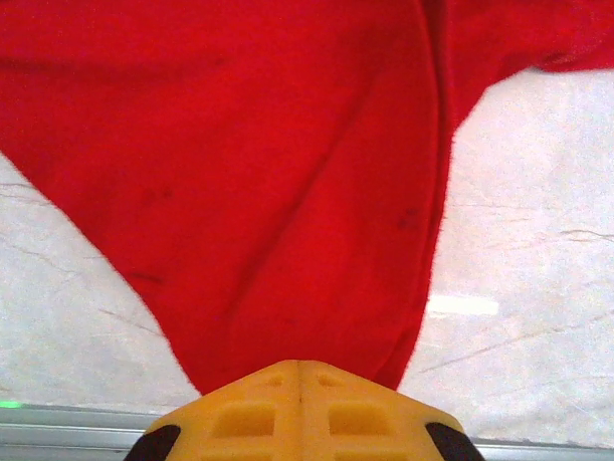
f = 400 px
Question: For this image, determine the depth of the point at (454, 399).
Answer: 0.162 m or so.

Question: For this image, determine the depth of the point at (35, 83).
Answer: 0.121 m or so.

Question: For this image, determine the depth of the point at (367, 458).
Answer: 0.058 m or so.

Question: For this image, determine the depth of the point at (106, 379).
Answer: 0.146 m or so.

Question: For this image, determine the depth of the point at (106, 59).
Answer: 0.122 m or so.

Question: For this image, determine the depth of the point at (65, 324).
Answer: 0.140 m or so.

